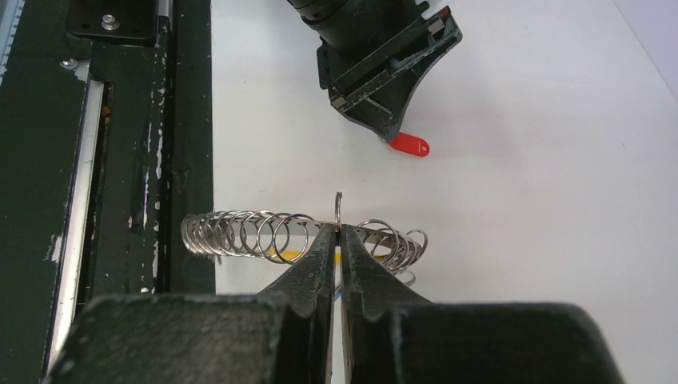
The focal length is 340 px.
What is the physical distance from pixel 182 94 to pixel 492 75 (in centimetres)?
37.3

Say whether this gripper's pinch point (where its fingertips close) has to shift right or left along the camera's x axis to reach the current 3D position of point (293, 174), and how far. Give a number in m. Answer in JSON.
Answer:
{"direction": "left", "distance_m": 0.043}

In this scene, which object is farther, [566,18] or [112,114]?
[566,18]

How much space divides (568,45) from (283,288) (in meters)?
0.63

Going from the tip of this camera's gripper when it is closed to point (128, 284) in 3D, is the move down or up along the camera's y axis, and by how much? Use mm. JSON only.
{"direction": "down", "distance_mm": 48}

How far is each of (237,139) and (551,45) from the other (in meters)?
0.49

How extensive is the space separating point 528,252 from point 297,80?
29.4 cm

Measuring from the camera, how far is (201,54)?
34.5 cm

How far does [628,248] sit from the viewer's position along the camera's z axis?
1.262 ft

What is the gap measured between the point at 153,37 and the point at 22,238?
205 mm

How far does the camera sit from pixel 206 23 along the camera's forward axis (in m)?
0.36

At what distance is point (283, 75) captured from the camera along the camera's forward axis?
357mm

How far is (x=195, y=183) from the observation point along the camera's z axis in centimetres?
28.9

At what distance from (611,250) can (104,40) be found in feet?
1.83

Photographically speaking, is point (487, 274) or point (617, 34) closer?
point (487, 274)

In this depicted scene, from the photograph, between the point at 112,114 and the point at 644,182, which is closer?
the point at 112,114

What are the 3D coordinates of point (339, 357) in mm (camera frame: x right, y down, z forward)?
(-1, 39, 80)

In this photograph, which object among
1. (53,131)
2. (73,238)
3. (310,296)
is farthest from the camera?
(53,131)

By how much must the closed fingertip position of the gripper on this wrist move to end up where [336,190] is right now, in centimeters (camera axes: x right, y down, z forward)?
(-0.4, -1.9, 16.8)

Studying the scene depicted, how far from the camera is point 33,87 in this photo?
10.90 inches

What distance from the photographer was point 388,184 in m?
0.34

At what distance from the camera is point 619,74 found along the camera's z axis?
53.0 cm

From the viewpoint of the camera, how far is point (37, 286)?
22.5cm

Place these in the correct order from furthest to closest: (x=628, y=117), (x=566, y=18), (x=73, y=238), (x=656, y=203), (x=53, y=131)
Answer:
(x=566, y=18) → (x=628, y=117) → (x=656, y=203) → (x=53, y=131) → (x=73, y=238)

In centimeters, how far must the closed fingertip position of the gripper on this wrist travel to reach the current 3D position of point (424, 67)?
15.1

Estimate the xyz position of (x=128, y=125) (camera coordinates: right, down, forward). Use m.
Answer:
(-0.182, -0.057, 0.290)

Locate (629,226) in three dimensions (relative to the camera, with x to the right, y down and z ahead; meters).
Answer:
(0.338, 0.041, 0.399)
